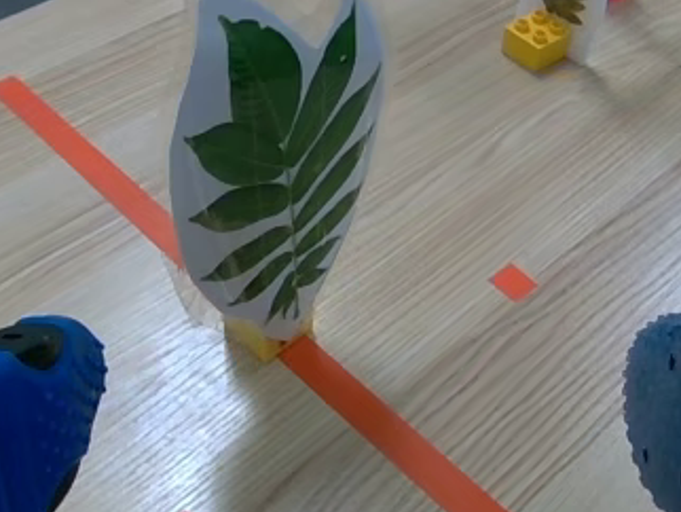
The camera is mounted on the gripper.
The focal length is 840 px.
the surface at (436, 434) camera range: 37.9 centimetres
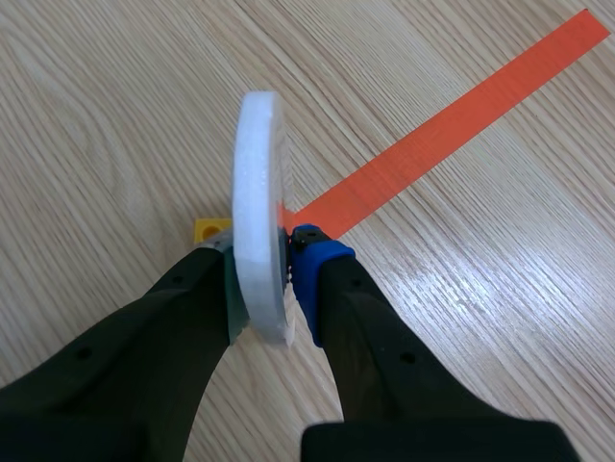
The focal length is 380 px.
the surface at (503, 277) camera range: 16.6 centimetres
